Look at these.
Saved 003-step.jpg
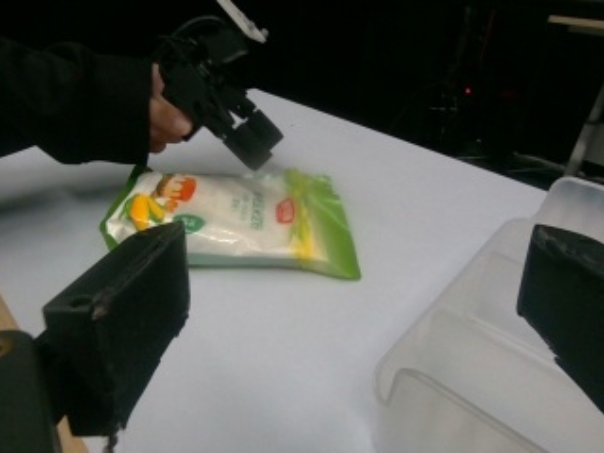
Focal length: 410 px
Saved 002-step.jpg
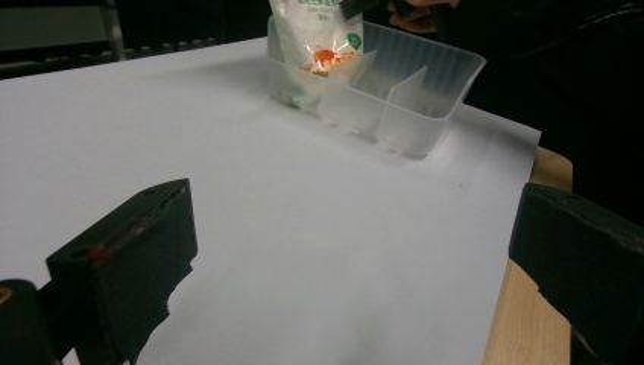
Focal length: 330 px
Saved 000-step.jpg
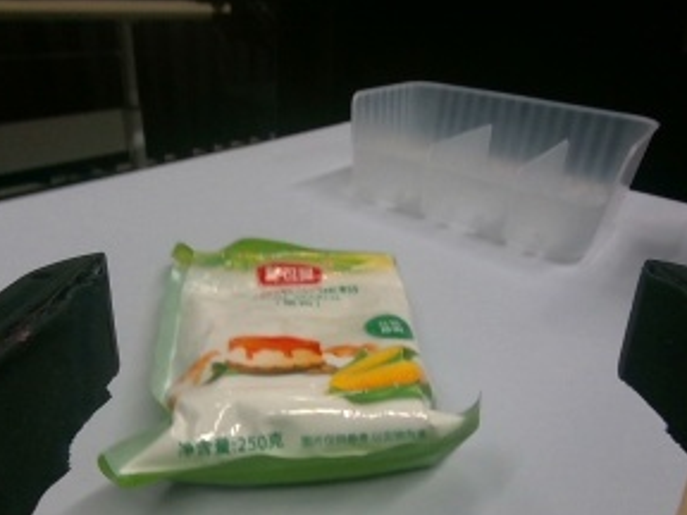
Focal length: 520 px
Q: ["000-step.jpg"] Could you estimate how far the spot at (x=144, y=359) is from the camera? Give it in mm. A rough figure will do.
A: 271
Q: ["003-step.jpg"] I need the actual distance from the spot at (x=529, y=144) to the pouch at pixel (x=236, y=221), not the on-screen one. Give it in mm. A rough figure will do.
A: 2185
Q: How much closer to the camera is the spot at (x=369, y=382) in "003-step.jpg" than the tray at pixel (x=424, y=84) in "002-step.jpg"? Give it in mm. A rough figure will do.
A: 177
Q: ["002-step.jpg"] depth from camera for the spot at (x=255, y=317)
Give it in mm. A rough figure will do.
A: 186
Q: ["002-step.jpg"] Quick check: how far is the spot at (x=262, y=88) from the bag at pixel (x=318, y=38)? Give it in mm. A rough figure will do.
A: 99
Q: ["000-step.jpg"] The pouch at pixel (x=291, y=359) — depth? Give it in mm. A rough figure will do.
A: 221
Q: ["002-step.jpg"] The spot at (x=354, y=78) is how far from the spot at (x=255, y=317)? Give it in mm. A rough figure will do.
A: 336
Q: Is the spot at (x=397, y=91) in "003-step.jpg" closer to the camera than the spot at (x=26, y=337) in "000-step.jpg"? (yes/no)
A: No
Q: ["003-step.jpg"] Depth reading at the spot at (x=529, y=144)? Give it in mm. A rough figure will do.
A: 2098
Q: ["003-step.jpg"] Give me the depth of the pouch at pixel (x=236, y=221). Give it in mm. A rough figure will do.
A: 351
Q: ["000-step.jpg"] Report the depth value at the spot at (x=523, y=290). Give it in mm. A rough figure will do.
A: 365
